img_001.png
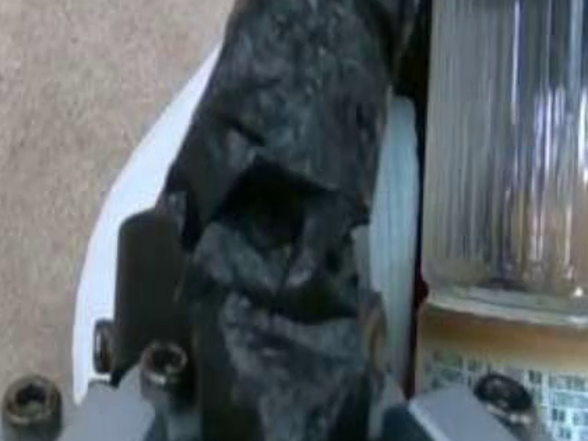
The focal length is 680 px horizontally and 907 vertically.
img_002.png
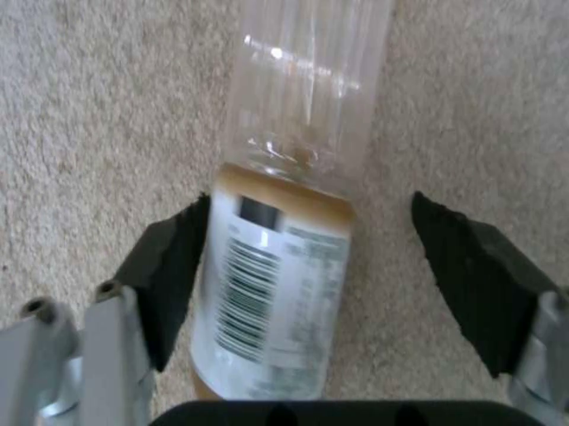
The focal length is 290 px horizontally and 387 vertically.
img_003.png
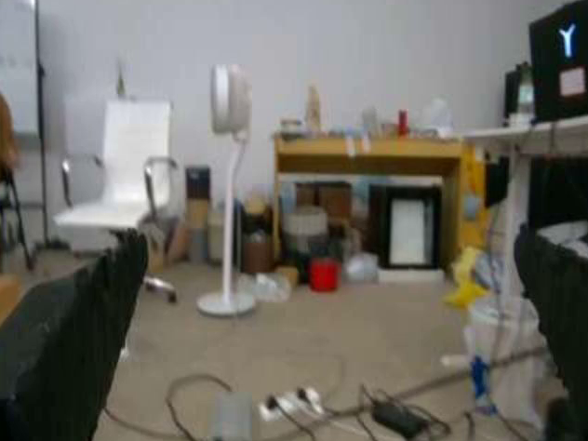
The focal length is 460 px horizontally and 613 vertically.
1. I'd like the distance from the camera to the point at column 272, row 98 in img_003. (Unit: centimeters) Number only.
415.1
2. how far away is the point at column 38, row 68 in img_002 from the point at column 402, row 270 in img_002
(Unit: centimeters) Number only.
22.0
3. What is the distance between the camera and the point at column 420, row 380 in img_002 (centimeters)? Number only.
12.6
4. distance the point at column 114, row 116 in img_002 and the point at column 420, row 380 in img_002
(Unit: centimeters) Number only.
18.2
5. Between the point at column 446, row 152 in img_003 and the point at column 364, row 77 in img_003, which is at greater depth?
point at column 364, row 77 in img_003
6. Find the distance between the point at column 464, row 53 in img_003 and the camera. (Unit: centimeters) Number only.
430.1
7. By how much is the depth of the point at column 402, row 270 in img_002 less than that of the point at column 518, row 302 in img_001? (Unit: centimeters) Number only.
2.4
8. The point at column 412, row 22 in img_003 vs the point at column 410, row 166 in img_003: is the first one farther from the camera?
yes
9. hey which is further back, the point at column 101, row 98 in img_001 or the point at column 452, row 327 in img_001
point at column 101, row 98 in img_001
